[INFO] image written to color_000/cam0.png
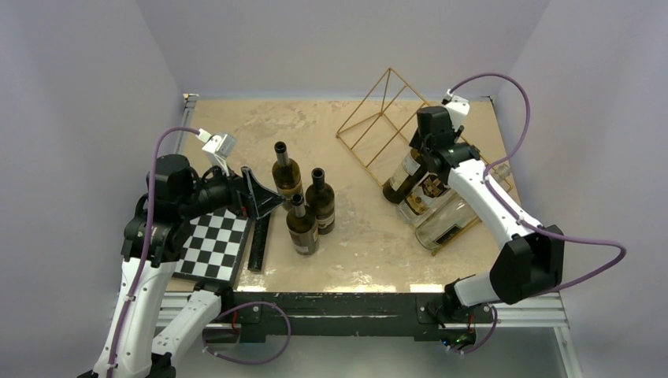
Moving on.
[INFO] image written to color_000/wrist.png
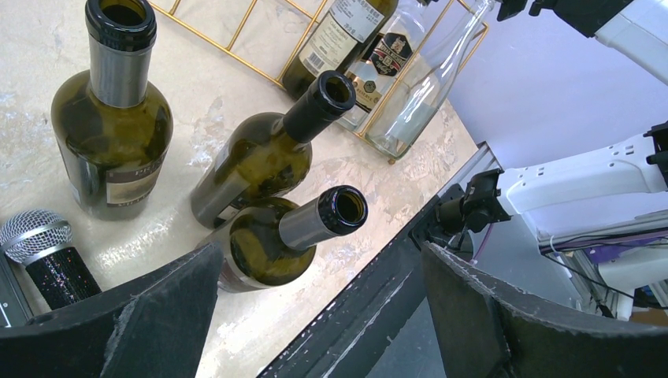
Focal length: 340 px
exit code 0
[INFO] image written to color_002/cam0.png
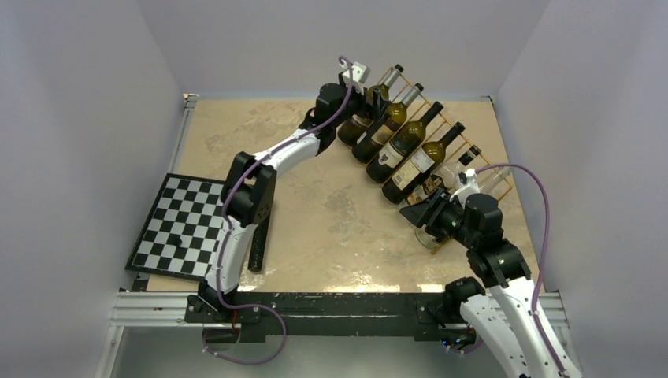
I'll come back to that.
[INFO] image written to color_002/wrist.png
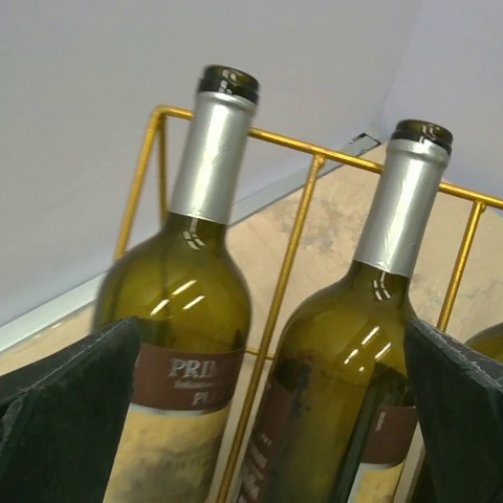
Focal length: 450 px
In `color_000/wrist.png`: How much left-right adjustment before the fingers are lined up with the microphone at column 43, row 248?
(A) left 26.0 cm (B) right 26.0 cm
(A)
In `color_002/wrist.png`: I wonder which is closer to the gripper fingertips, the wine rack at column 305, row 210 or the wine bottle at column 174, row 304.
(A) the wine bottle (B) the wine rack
(A)
